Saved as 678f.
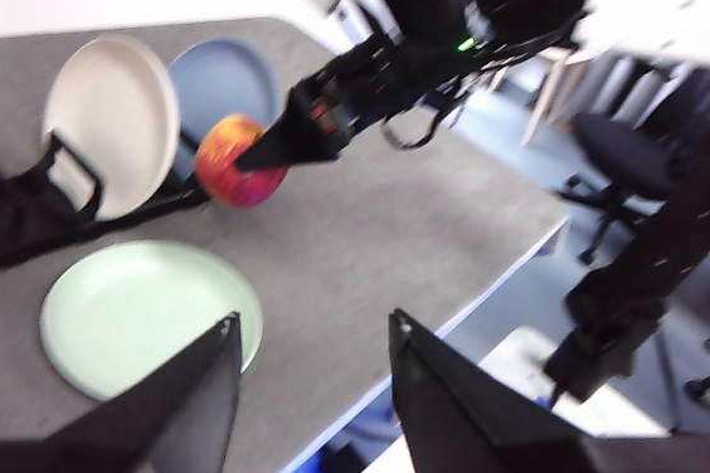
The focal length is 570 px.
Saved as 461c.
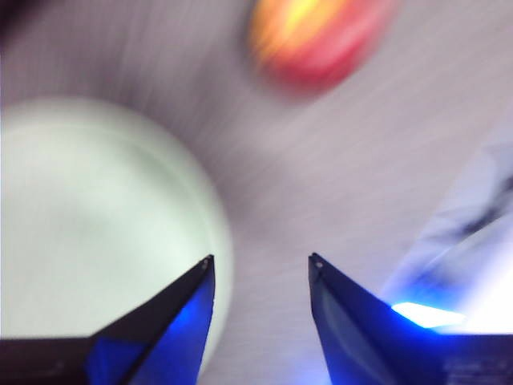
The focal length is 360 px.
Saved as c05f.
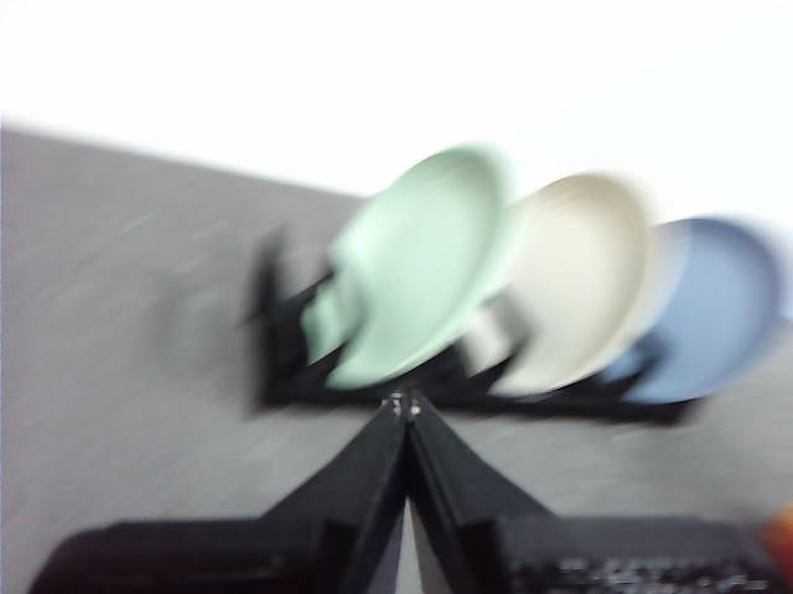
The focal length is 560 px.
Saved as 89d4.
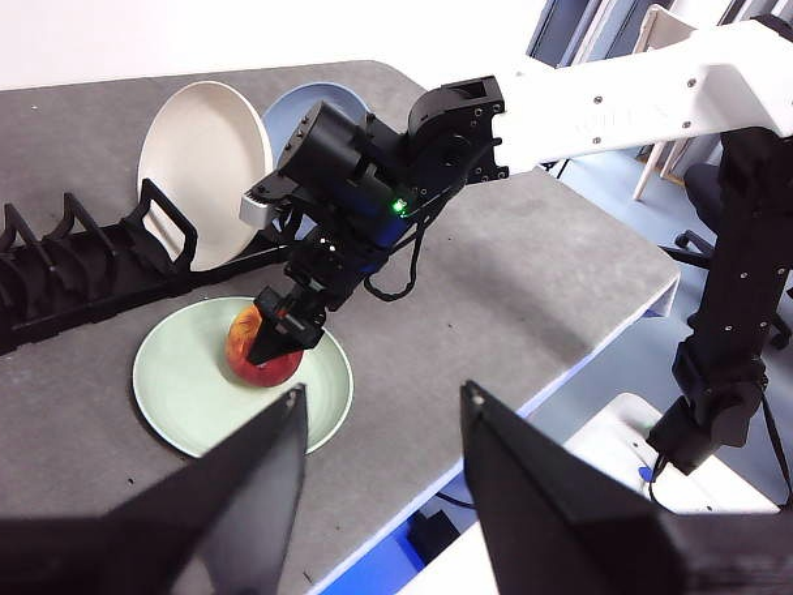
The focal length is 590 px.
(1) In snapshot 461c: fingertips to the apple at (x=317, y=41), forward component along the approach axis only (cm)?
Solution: 11.9 centimeters
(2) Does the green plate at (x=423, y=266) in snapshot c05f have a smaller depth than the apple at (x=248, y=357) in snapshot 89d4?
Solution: yes
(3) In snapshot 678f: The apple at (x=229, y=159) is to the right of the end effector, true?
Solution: no
